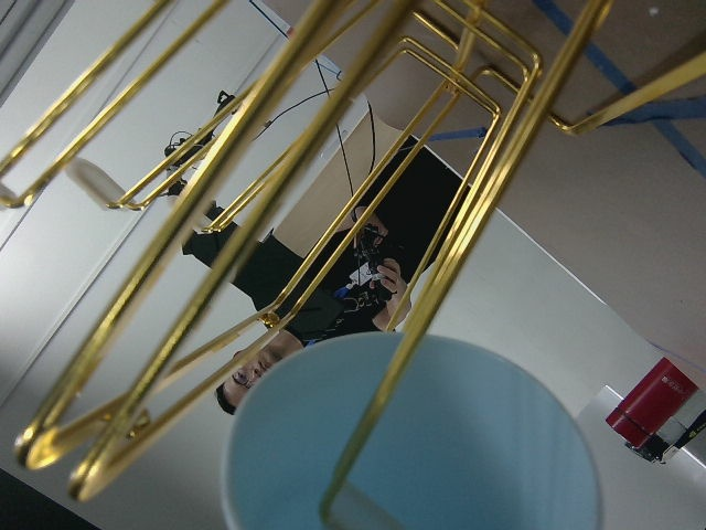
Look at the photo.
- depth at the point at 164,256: 110 mm
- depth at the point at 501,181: 125 mm
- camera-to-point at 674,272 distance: 345 mm
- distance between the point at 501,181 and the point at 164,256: 80 mm
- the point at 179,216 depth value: 102 mm
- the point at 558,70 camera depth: 112 mm
